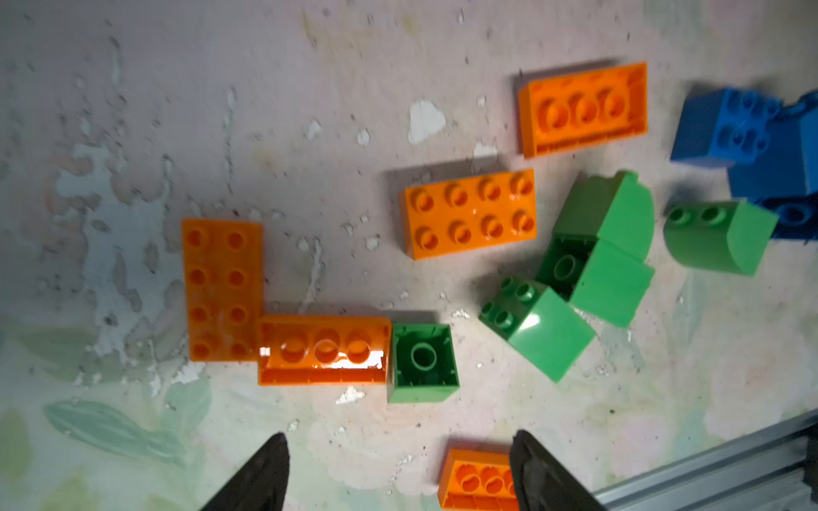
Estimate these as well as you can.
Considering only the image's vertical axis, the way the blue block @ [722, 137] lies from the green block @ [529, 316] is up.
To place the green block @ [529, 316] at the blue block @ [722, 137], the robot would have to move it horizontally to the right in the image.
